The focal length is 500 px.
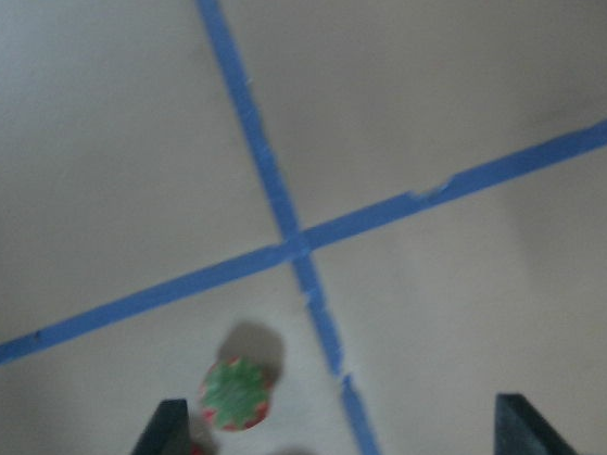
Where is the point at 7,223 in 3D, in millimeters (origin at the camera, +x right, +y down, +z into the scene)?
(-141, -2, 239)

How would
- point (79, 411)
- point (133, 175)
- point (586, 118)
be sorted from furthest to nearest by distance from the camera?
point (79, 411) > point (133, 175) > point (586, 118)

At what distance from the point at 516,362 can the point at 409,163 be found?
0.099m

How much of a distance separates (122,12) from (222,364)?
157 mm

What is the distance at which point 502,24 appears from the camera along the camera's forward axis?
0.645 ft

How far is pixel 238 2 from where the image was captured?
0.682ft

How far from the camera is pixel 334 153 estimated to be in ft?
0.702

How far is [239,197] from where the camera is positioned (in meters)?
0.222

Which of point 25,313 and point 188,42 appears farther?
point 25,313

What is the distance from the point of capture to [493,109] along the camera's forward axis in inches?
7.98

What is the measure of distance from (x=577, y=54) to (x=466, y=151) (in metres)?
0.054

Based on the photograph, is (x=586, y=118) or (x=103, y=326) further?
(x=103, y=326)

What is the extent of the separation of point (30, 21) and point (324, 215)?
15.5cm

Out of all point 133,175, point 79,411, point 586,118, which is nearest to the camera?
point 586,118

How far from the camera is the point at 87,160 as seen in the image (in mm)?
228

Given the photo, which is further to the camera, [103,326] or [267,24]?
[103,326]

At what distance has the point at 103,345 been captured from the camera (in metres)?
0.244

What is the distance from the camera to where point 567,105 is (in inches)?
7.83

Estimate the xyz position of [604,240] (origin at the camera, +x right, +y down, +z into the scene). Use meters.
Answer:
(0.123, 0.005, 0.206)

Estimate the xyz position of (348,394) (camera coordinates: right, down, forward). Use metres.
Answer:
(0.020, 0.077, 0.233)

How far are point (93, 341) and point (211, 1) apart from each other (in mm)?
166

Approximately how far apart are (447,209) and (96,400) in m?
0.192

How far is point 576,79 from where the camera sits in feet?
0.646
